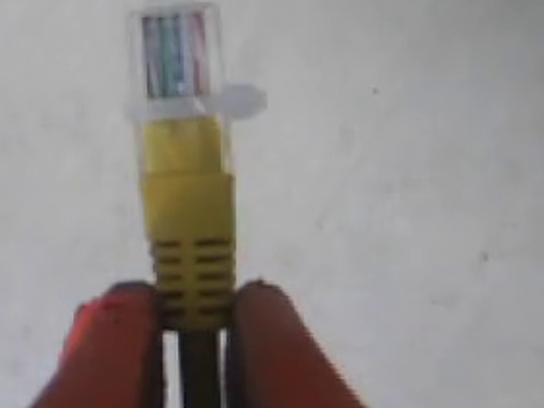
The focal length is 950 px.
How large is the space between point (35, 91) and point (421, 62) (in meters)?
0.08

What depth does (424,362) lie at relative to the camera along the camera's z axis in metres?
0.20

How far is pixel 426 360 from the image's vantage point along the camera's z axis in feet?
0.65

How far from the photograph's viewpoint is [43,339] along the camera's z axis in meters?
0.21

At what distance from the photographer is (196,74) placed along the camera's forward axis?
10.8 centimetres

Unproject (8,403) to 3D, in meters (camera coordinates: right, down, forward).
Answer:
(-0.058, 0.044, 0.213)

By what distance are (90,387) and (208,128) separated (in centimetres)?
3.2

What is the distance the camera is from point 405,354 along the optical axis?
0.20 meters

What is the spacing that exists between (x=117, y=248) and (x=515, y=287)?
0.265ft

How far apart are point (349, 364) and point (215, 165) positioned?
0.10m

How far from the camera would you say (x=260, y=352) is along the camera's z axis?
0.322 ft

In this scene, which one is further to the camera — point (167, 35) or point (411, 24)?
point (411, 24)

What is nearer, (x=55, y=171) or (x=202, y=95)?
(x=202, y=95)

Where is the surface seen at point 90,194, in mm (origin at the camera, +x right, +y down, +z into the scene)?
(-39, -2, 202)

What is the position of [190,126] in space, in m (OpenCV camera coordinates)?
(-0.009, -0.009, 0.106)

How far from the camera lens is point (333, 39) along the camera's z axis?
0.19m

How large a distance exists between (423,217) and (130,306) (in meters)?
0.10

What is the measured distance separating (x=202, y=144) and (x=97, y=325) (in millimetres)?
23

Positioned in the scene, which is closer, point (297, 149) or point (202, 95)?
point (202, 95)

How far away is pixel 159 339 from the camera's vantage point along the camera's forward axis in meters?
0.10

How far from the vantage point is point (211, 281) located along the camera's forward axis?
11.0 centimetres
